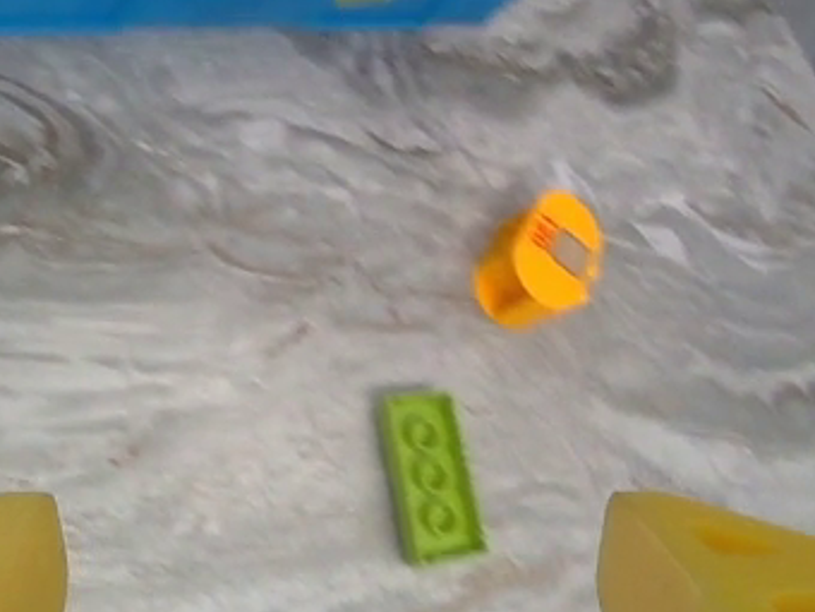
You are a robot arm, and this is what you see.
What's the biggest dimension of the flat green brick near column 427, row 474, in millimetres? 65 mm
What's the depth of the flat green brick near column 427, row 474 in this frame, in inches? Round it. 14 in
